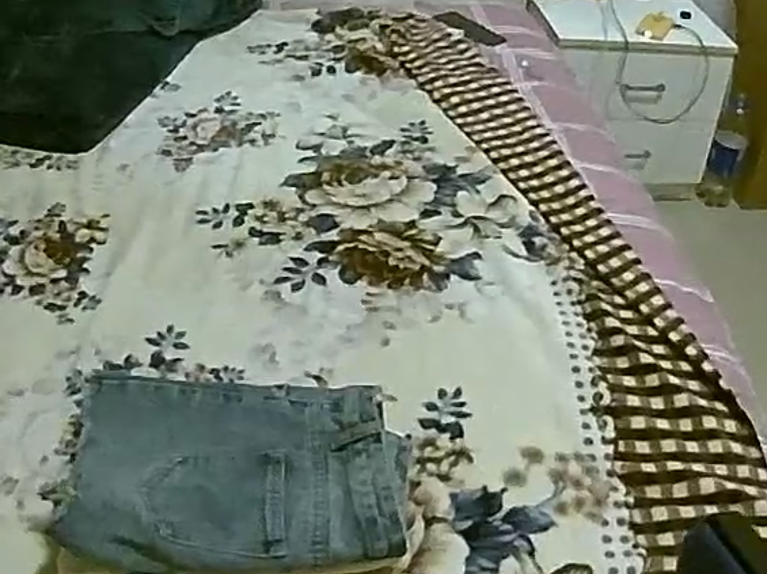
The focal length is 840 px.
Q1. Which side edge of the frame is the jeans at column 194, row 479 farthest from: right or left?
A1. right

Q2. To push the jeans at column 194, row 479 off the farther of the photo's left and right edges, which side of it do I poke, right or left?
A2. left

